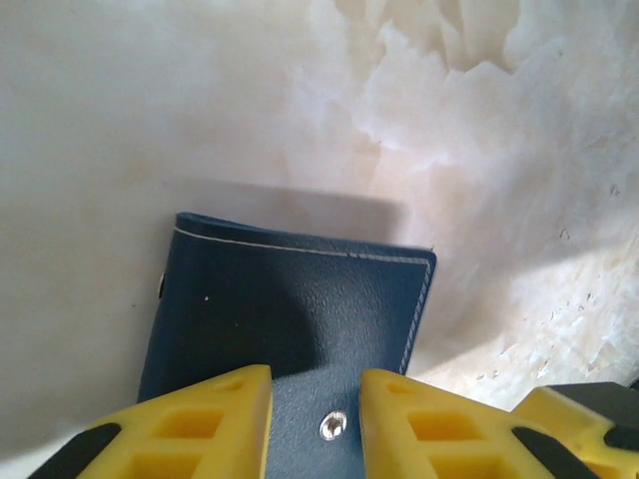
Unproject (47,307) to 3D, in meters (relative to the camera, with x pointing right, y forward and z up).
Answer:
(-0.052, 0.077, -0.013)

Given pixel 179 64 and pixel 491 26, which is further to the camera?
pixel 491 26

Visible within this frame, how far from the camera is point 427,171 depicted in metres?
0.127

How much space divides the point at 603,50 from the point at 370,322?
6.36 inches

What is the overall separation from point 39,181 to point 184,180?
0.026 metres

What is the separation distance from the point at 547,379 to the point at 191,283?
0.267 meters

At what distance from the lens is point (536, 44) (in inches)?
5.46

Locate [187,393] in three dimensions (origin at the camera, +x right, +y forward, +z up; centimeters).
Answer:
(-2.4, 7.6, -2.9)

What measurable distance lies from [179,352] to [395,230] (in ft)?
0.251

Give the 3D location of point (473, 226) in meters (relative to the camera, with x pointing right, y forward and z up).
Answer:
(0.062, 0.152, 0.007)

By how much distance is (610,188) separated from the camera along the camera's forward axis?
216mm

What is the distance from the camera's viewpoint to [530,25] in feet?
0.438

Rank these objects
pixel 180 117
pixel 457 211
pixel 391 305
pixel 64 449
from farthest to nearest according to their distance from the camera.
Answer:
pixel 457 211 → pixel 391 305 → pixel 180 117 → pixel 64 449

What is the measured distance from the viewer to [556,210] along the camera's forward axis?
0.617ft

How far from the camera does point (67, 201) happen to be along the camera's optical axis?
2.88 inches

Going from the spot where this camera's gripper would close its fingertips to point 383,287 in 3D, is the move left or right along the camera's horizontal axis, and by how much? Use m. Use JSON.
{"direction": "right", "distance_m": 0.018}

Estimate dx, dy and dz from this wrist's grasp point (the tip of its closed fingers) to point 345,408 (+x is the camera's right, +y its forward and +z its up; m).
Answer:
(0.009, 0.017, -0.013)

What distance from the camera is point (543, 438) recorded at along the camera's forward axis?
0.061m

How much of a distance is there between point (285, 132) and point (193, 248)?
0.036 m

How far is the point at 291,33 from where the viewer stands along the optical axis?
0.286ft

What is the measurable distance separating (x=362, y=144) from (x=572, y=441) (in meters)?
0.097

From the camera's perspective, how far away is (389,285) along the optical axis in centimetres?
10.6

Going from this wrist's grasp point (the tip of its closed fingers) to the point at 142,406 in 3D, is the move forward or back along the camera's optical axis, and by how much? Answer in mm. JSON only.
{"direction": "back", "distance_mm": 23}

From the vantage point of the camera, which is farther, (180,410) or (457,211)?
(457,211)

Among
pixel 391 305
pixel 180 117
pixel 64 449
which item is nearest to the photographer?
pixel 64 449

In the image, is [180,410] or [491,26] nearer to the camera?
[180,410]

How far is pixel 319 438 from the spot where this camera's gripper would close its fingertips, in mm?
26
